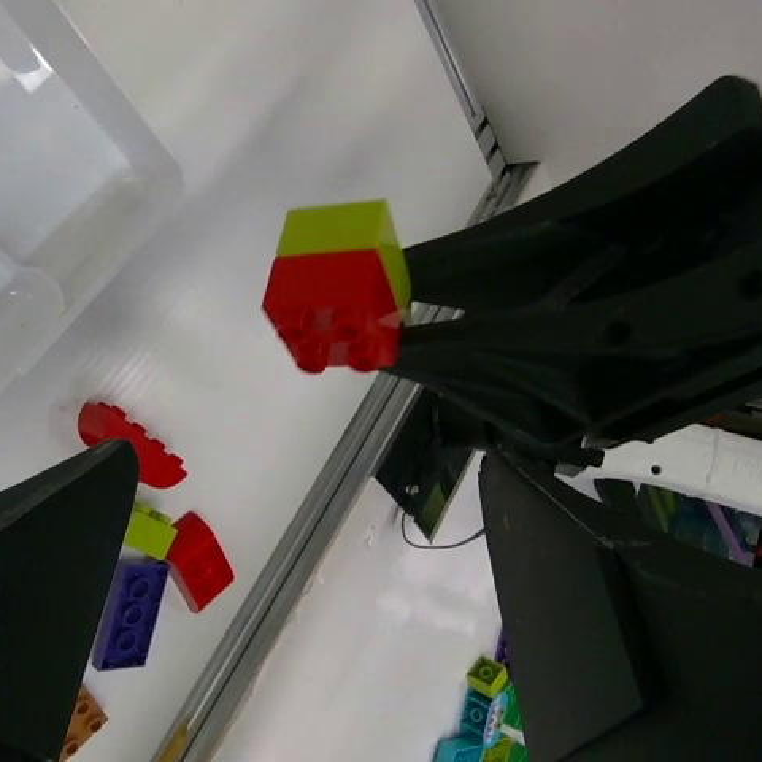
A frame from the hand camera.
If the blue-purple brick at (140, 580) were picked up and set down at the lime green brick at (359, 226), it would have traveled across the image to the right.
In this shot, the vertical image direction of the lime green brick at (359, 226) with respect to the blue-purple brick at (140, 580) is up.
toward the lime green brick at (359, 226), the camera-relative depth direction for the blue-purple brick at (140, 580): closer
